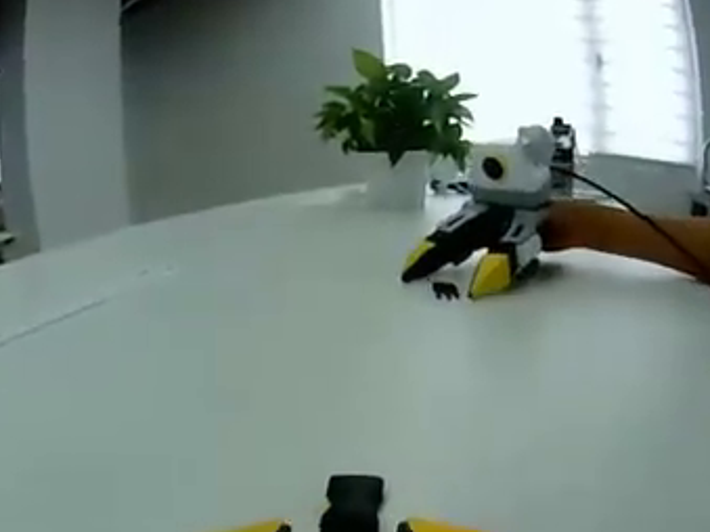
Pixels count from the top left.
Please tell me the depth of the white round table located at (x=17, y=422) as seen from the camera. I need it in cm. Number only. 18.4
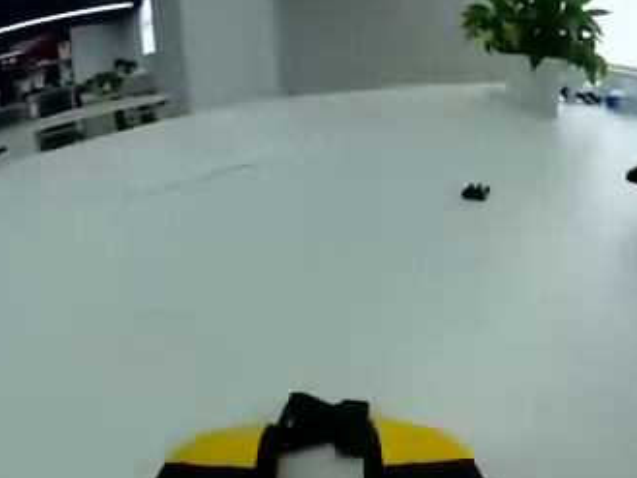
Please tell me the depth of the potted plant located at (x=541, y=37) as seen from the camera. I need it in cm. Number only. 73.4
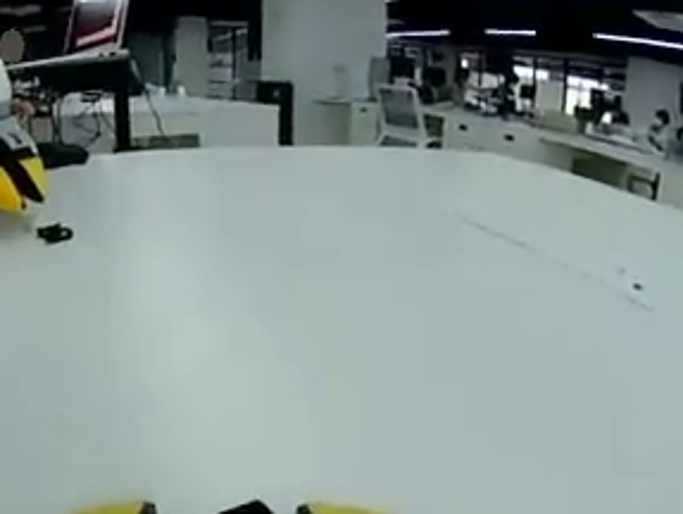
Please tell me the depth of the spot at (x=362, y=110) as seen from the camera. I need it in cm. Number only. 417.9
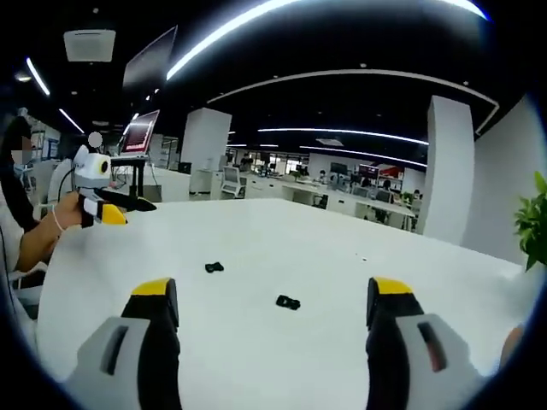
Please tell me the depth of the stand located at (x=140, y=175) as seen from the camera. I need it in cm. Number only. 86.7
